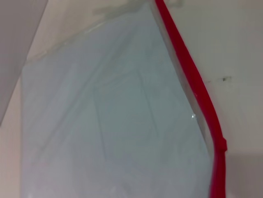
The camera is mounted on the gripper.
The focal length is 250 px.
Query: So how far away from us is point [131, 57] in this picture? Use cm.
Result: around 31.2 cm
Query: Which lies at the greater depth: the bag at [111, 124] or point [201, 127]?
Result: the bag at [111, 124]
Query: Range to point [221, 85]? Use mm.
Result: around 243 mm
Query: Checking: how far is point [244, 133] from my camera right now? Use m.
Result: around 0.216 m
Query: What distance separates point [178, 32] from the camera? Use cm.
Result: around 29.5 cm
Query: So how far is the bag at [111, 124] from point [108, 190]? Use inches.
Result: around 2.8 in
